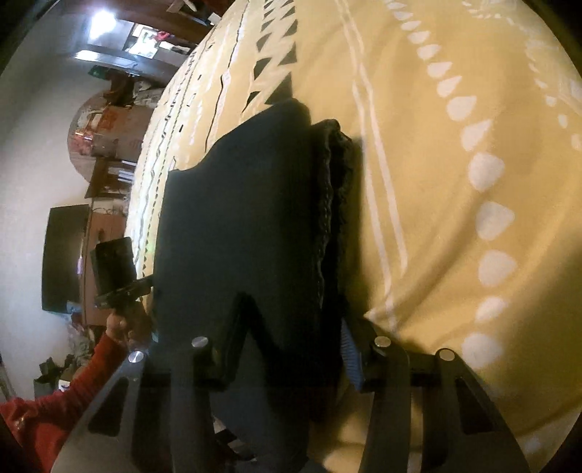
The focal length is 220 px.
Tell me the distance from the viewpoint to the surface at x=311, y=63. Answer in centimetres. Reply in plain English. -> The surface at x=311, y=63 sits 12.9 cm from the camera.
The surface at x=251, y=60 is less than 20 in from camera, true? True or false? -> true
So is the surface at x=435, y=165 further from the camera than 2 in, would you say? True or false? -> true
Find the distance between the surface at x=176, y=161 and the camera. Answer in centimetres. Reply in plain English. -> The surface at x=176, y=161 has a depth from the camera of 34.9 cm.
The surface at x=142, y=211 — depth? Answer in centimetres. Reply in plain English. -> The distance between the lens and the surface at x=142, y=211 is 53.5 cm.
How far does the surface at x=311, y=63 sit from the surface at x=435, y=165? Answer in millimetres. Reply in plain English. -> Measured in 3D, the distance from the surface at x=435, y=165 to the surface at x=311, y=63 is 128 mm.
